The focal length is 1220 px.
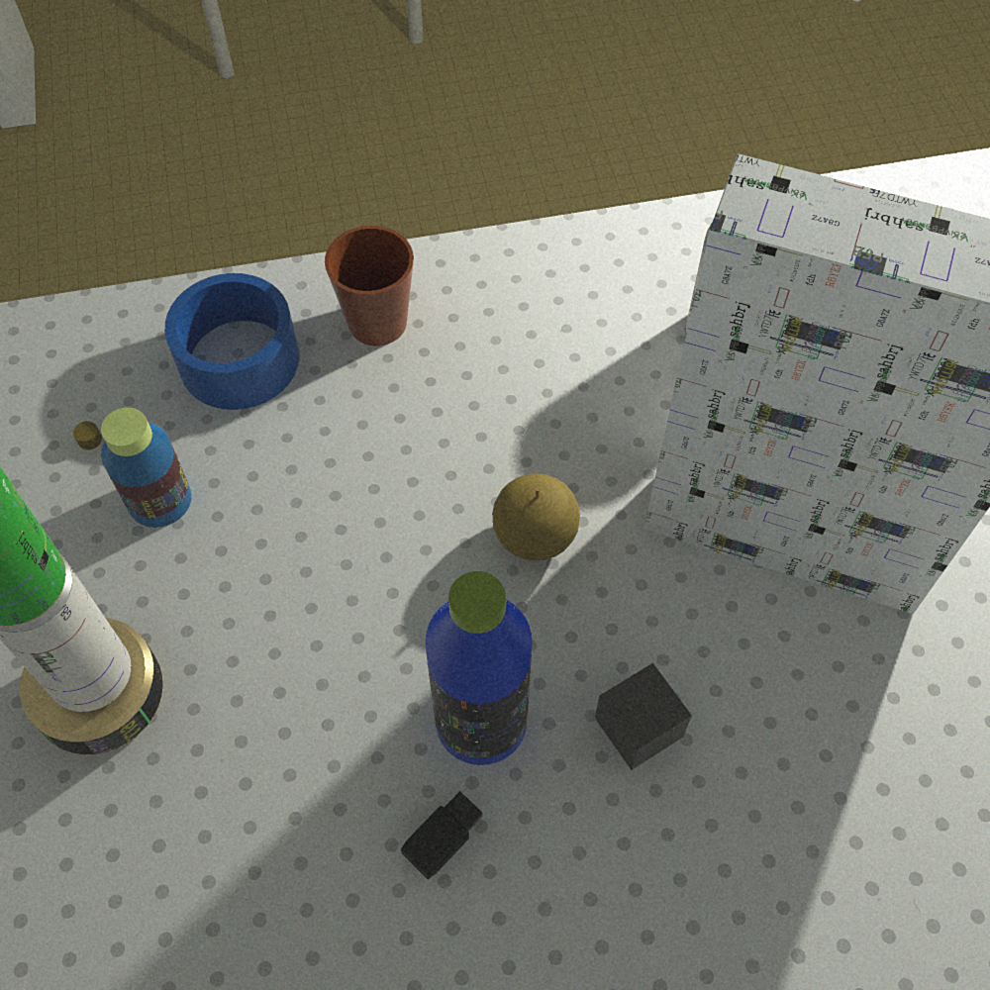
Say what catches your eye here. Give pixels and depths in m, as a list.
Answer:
- cube [642, 716]: 0.763 m
- box [833, 386]: 0.670 m

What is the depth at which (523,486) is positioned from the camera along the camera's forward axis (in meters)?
0.831

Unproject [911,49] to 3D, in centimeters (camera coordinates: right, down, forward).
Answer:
(82.3, -88.0, 242.1)

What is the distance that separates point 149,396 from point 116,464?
0.431ft

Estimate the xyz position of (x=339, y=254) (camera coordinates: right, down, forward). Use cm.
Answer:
(-11.7, -18.0, 92.0)

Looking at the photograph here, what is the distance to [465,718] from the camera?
716 mm

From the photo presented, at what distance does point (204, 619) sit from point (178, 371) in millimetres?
203

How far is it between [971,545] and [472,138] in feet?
5.396

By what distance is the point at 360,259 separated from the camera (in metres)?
0.939

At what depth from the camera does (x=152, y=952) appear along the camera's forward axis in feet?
2.408

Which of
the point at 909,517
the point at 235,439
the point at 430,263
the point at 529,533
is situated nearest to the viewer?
the point at 909,517

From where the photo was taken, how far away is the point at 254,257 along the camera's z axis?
7.087 ft

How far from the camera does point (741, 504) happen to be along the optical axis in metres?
0.802

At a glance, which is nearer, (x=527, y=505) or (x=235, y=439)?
(x=527, y=505)

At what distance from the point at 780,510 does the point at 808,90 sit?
1.811 m

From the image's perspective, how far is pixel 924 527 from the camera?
29.56 inches

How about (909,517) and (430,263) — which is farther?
(430,263)

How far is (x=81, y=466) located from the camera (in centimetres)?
90.3
